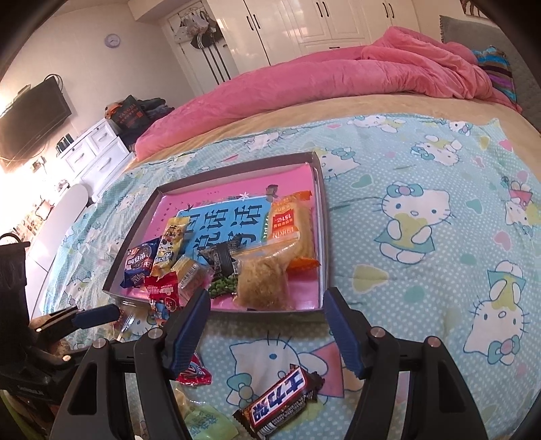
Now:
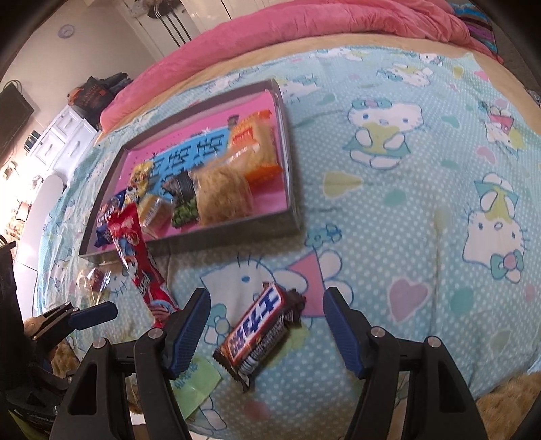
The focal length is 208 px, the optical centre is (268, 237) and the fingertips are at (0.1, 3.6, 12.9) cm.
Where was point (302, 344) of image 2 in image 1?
[316, 416]
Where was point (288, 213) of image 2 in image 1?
[319, 311]
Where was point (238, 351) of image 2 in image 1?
[261, 417]
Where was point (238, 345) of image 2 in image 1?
[261, 412]
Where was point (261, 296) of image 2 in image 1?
[287, 376]
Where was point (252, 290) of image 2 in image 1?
[278, 367]
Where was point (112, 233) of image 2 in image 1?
[147, 290]
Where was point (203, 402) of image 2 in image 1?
out of view
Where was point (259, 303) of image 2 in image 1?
[285, 382]
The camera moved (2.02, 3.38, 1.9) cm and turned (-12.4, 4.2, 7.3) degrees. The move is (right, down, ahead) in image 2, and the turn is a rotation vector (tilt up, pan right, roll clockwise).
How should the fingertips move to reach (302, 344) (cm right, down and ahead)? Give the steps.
In image 1: (316, 416)
Lens distortion: too large to triangulate
Depth ≈ 12.3 cm
Right of the camera ≈ 2.3 cm
Down from the camera ≈ 7.1 cm
From the fingertips = (right, down, depth) - fingertips = (2.3, 7.1, 12.3) - (0.1, 3.6, 12.9) = (2.2, 3.5, -0.6) cm
Between the fingers? no
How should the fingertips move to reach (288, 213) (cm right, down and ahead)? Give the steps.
In image 1: (319, 311)
Lens distortion: too large to triangulate
Depth ≈ 13.7 cm
Right of the camera = (x - centre x) · depth / focal length = (288 - 268) · 13.7 / 208 = 1.3 cm
Down from the camera = (y - centre y) · depth / focal length = (213 - 237) · 13.7 / 208 = -1.6 cm
From the fingertips = (right, down, depth) - fingertips = (1.3, -1.6, 13.7) - (0.1, 3.6, 12.9) = (1.2, -5.2, 0.8) cm
Between the fingers? no
